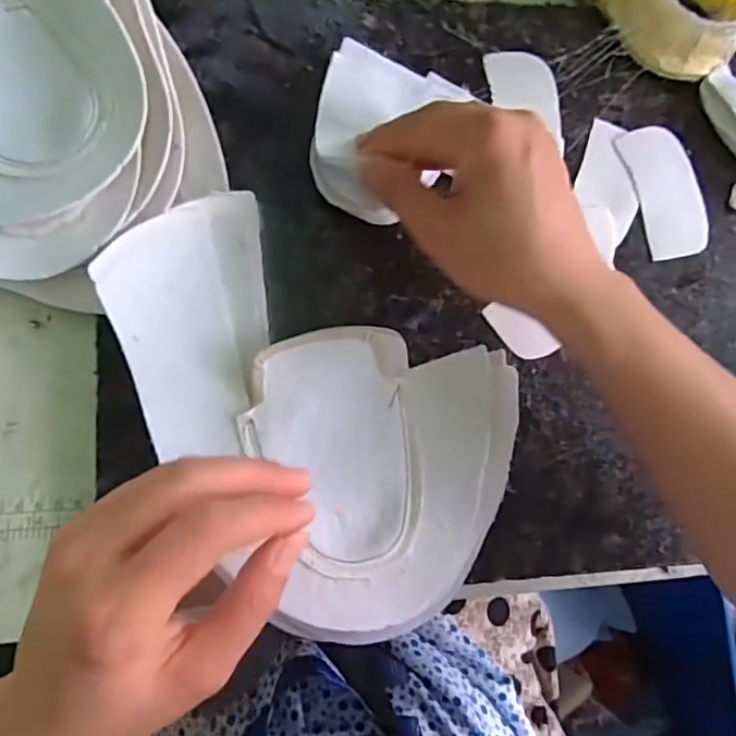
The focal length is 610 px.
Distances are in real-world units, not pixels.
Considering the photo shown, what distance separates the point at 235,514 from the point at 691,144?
371mm

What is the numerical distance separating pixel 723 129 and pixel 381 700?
0.44 meters

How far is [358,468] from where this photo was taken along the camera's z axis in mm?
314

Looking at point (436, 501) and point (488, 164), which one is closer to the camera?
point (488, 164)

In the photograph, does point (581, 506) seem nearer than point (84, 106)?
No

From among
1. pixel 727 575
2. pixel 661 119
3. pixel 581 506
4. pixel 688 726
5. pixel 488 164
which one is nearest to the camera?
pixel 488 164

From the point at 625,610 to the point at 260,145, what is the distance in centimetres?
81.6

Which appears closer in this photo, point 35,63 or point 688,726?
point 35,63

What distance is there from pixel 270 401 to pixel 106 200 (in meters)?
0.13

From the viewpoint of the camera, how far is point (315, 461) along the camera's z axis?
31.0 centimetres

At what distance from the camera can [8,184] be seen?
313 millimetres

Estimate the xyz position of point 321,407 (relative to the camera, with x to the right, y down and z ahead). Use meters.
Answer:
(-0.024, 0.020, 0.313)

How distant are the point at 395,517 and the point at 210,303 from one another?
148 millimetres

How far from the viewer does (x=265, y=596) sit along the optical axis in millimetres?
226

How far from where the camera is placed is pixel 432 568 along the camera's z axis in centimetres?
30.3

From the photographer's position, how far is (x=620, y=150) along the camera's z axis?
39.1 centimetres

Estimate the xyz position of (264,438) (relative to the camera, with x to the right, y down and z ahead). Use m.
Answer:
(-0.053, 0.036, 0.311)

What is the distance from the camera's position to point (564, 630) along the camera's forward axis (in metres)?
0.80

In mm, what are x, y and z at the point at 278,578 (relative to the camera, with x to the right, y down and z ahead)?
(-34, 79, 229)

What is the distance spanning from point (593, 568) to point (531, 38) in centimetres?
32.8

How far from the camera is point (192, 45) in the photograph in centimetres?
35.9

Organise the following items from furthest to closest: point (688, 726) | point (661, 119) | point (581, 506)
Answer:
point (688, 726), point (661, 119), point (581, 506)

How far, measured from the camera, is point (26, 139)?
315mm
